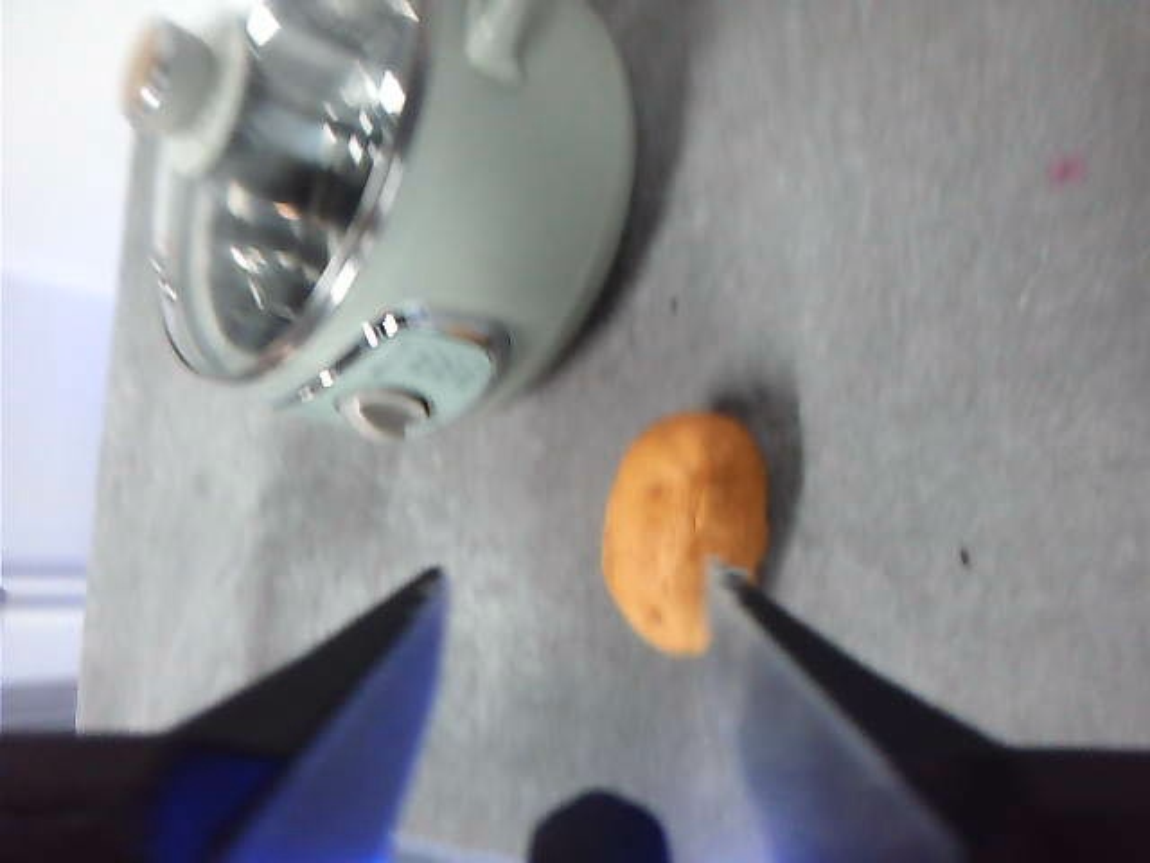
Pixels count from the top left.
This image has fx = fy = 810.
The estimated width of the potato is 0.06 m.
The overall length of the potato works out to 0.09 m.
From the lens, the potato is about 0.30 m away.
